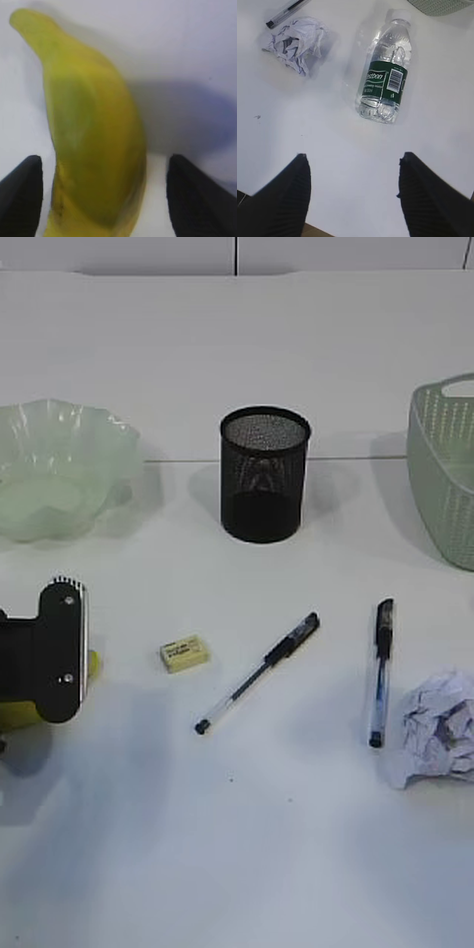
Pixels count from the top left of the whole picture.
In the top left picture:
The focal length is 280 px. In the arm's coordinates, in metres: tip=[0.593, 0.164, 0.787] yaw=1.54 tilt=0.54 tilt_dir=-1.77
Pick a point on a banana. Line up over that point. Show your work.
Banana: pixel (89, 144)
Spot straight below the gripper: (106, 174)
Error right in the picture ~ 0.003 m
Error up in the picture ~ 0.022 m
Picture right, in the arm's axes = (cos(yaw), sin(yaw)) = (cos(1.54), sin(1.54)) = (0.031, 1.000)
Picture up, in the arm's axes = (-sin(yaw), cos(yaw)) = (-1.000, 0.031)
Move = error right * picture right + error up * picture up = 0.003 * (0.031, 1.000) + 0.022 * (-1.000, 0.031) = (-0.022, 0.004) m
Target = tip + move = (0.593, 0.164) + (-0.022, 0.004) = (0.571, 0.168) m
Length of the move = sqrt((-0.022)**2 + 0.004**2) = 0.022 m
Lined up already (within 0.02 m)? 0.022 >= 0.02, so no
